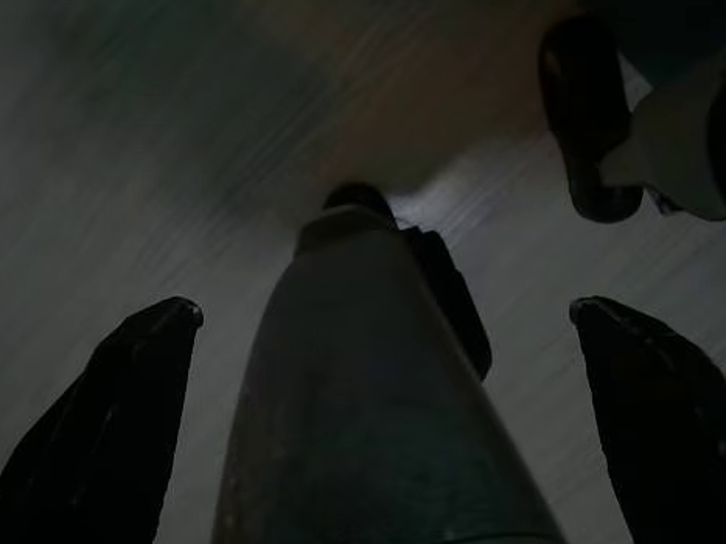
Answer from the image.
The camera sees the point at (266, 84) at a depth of 0.551 metres.
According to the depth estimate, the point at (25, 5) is 0.519 metres from the camera.
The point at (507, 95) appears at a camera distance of 0.566 metres.
